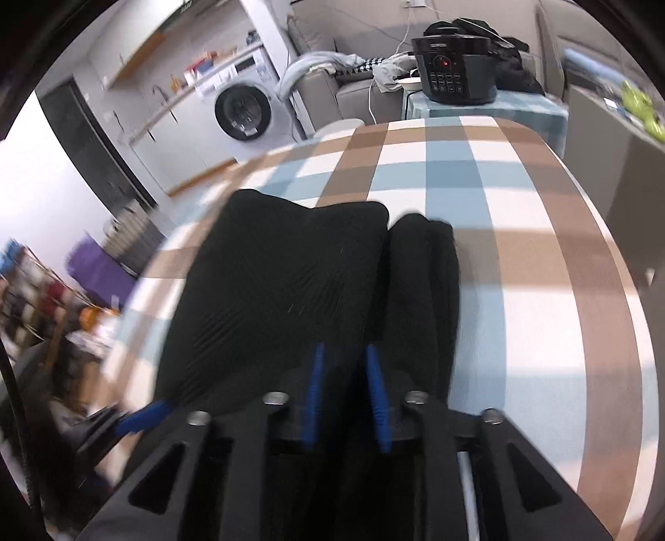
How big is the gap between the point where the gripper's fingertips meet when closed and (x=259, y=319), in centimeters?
8.5

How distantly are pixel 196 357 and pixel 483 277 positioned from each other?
238 mm

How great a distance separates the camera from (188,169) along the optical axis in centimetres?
225.0

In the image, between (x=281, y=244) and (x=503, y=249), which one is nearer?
(x=503, y=249)

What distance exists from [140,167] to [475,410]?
361.4 centimetres

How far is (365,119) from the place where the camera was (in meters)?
1.397

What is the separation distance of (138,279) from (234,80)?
163.9 centimetres

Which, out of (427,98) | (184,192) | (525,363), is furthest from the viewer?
(184,192)

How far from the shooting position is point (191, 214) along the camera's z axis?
46.0 cm

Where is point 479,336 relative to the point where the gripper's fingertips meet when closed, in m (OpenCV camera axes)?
(0.094, -0.001, 0.025)

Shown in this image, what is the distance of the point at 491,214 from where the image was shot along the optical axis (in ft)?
0.690

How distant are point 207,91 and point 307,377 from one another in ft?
7.853

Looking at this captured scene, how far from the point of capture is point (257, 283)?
0.208 m

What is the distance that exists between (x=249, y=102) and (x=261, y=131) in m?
0.294

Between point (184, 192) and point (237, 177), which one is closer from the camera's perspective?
point (237, 177)

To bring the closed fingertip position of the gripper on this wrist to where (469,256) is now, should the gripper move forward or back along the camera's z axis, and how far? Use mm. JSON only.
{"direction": "forward", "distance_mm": 64}

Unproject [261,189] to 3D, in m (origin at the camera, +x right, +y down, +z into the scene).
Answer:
(-0.137, -0.160, 0.395)

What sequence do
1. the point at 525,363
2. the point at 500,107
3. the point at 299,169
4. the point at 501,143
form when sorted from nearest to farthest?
the point at 525,363 → the point at 501,143 → the point at 299,169 → the point at 500,107

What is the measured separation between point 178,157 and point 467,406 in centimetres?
310.3

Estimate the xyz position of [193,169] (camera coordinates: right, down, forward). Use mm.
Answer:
(-1633, -1266, 2244)

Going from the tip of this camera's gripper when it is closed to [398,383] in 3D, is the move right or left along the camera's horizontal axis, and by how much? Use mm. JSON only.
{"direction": "right", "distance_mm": 20}

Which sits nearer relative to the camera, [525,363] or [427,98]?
[525,363]

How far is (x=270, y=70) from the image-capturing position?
1.348 m

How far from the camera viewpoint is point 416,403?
0.074 m

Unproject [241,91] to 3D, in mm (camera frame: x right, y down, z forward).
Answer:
(-781, -1492, 1431)

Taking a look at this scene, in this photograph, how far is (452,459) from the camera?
5.0 cm

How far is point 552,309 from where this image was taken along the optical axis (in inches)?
5.50
